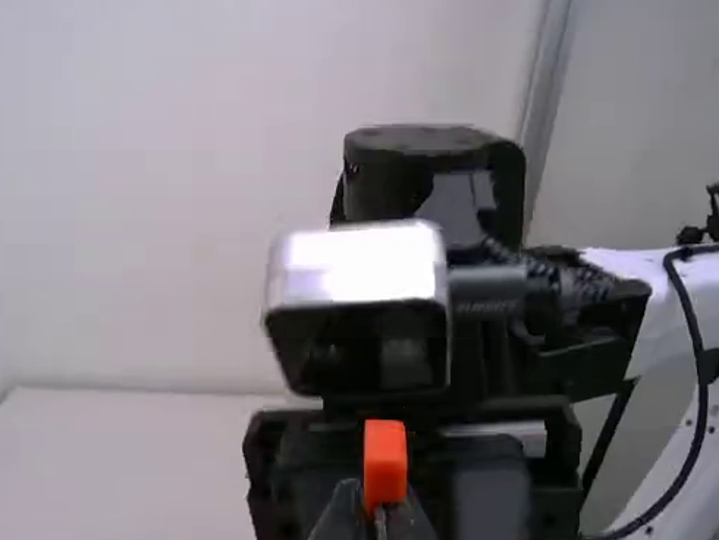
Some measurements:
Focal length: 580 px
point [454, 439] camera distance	17 cm
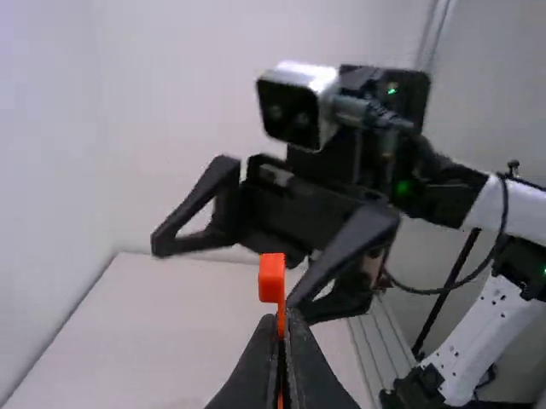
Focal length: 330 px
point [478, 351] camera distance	45 cm
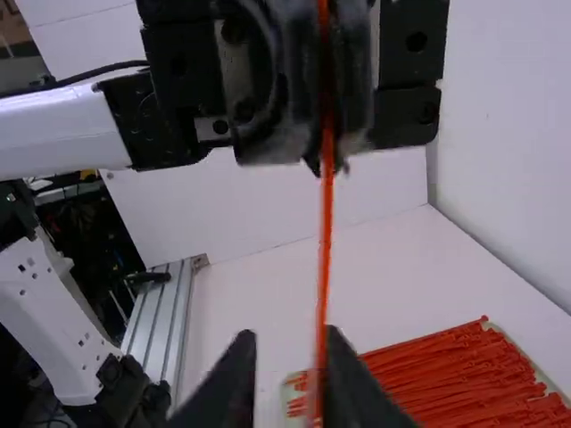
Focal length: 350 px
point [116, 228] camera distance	168 cm
